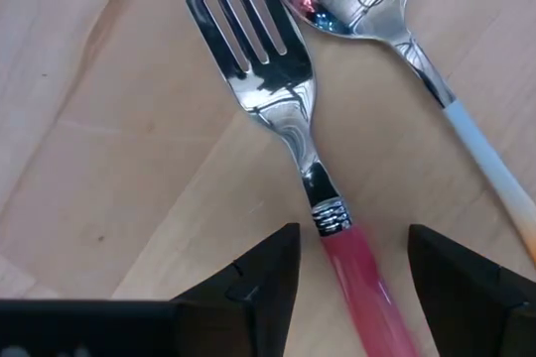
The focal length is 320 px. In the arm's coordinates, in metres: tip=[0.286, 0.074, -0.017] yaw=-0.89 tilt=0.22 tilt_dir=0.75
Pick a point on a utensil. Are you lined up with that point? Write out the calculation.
Utensil: pixel (352, 19)
Where the gripper would land: (344, 237)
Offset right in the image ≈ 0.002 m
Offset up in the image ≈ 0.069 m
Image right, in the arm's axes = (cos(yaw), sin(yaw)) = (cos(-0.89), sin(-0.89)) = (0.629, -0.777)
Image up, in the arm's axes = (-sin(yaw), cos(yaw)) = (0.777, 0.629)
Move = offset right × image right + offset up × image up = 0.002 × (0.629, -0.777) + 0.069 × (0.777, 0.629) = (0.055, 0.042) m
Goal = tip + move = (0.286, 0.074) + (0.055, 0.042) = (0.341, 0.116) m
Length of the move = √(0.055² + 0.042²) = 0.069 m
Lined up (within 0.02 m)? 0.069 ≥ 0.02, so no
